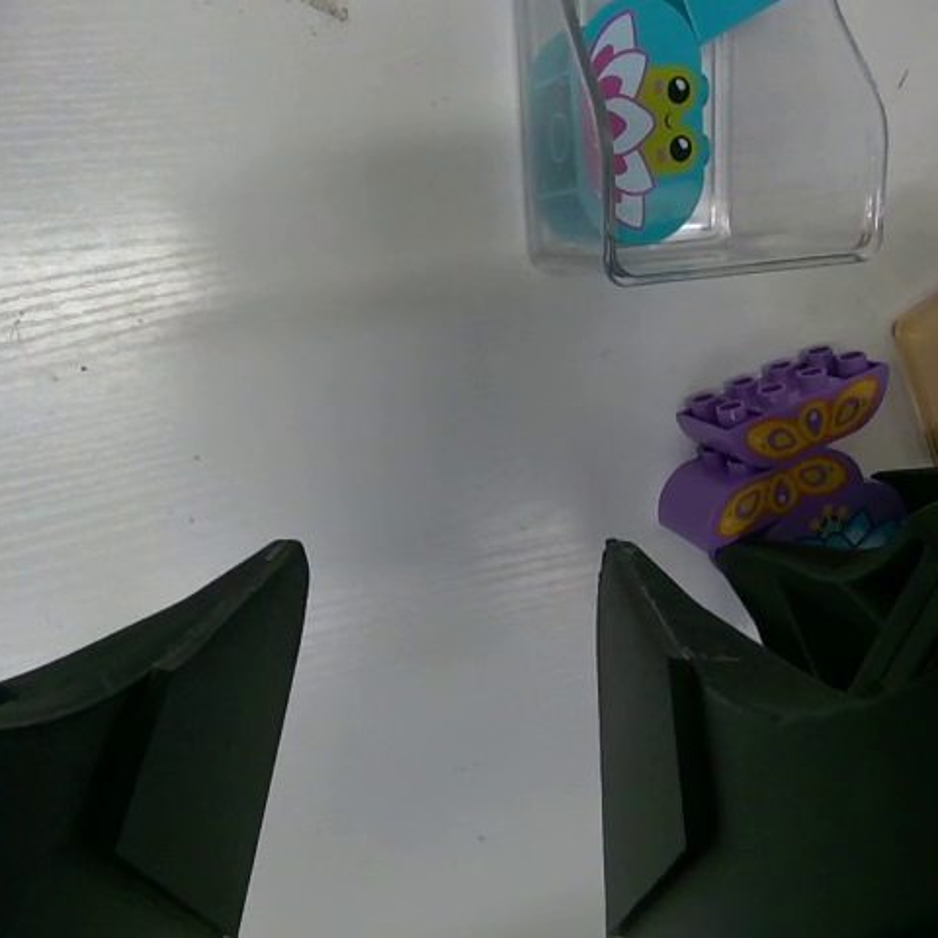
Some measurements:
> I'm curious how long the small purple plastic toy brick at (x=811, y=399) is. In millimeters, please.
About 66 millimeters.
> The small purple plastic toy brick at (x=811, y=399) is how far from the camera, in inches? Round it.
About 10 inches.
